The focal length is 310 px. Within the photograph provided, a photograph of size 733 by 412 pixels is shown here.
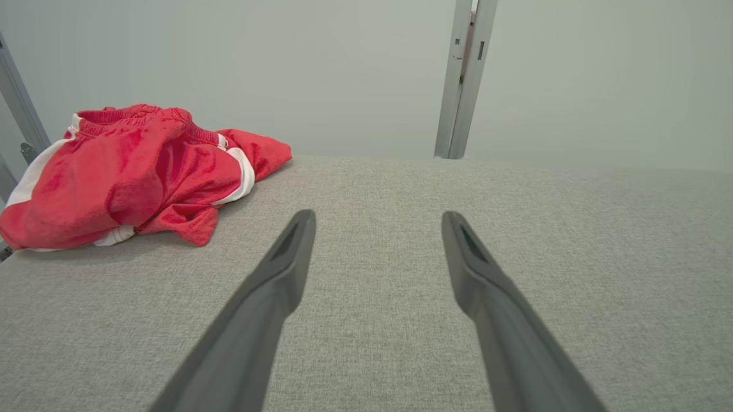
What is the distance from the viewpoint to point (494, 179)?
1.298 ft

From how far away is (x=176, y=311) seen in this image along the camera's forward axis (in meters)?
0.22

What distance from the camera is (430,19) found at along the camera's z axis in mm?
611

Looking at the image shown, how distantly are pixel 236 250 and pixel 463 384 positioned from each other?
0.20 m

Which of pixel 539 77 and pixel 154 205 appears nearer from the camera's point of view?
pixel 154 205

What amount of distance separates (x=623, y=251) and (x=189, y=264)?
0.38m

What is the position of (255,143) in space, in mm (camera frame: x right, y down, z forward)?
(-131, -75, 371)

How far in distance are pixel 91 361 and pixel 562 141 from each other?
2.908 feet

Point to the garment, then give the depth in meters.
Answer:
(126,169), 0.248 meters

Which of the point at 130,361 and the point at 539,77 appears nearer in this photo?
the point at 130,361

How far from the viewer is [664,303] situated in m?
0.23

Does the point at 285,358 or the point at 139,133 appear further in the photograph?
the point at 139,133

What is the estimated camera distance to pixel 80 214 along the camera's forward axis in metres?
0.23

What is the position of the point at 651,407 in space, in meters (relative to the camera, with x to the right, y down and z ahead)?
(0.166, 0.118, 0.171)

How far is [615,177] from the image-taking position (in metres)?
0.42

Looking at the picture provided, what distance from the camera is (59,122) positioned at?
73.8 centimetres

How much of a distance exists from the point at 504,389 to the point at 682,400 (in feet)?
0.70

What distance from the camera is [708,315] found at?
219 mm
